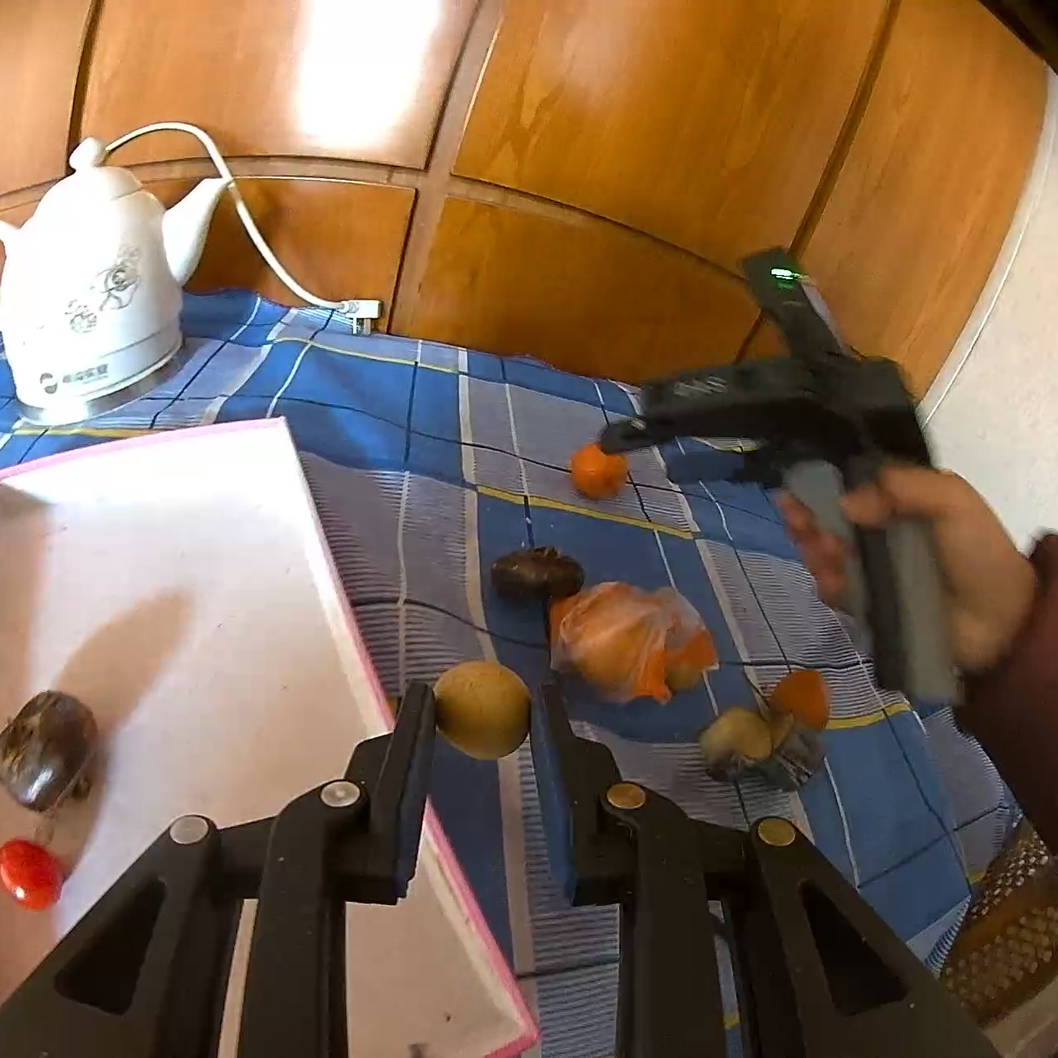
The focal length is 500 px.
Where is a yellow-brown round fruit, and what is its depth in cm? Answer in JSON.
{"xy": [484, 709], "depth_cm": 11.6}
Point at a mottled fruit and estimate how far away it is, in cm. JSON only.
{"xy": [749, 743], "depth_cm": 20.2}
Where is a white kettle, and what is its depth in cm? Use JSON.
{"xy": [93, 302], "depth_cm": 21.1}
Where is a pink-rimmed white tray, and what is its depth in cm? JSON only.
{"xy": [175, 522], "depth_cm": 22.0}
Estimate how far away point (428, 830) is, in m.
0.141
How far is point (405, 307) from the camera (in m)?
0.445
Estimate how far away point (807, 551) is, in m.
0.183
